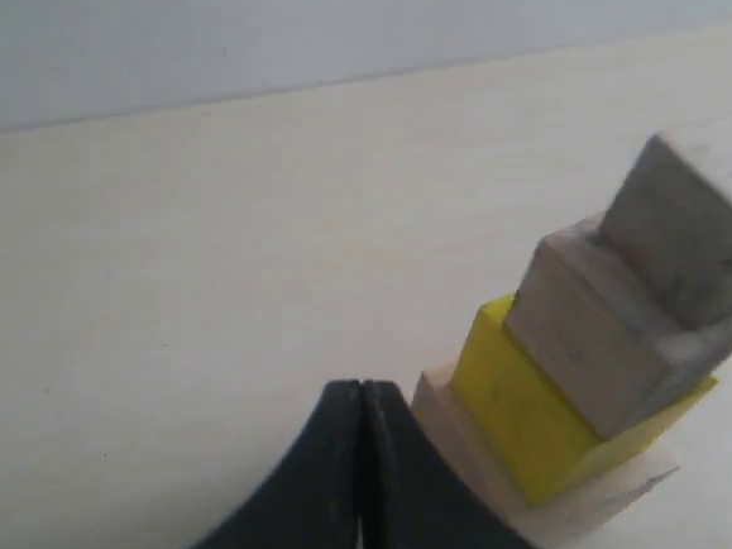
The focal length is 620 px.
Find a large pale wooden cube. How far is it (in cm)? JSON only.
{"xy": [622, 358], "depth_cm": 17.6}
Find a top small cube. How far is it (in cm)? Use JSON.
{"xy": [684, 220], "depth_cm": 16.1}
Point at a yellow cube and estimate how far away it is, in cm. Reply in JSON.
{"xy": [553, 450], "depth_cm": 21.7}
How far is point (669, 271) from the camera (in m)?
0.169
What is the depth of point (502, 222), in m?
0.453
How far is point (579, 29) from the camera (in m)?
0.601
